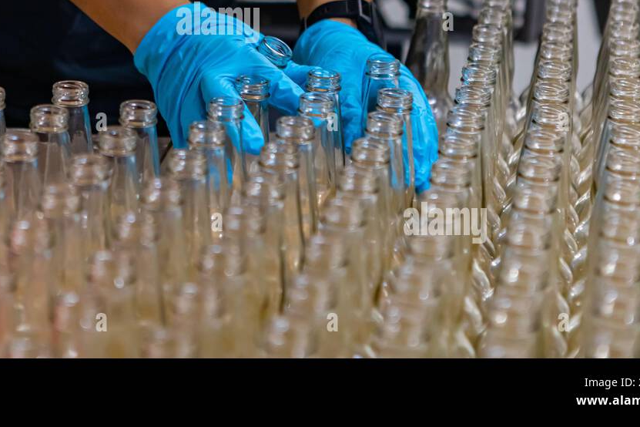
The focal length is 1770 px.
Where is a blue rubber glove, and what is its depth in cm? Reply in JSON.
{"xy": [350, 68], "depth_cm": 133.6}
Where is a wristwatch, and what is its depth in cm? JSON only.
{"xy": [352, 12], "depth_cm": 145.0}
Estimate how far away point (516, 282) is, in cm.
101.2
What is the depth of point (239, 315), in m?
1.021
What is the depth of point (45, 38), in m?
1.540
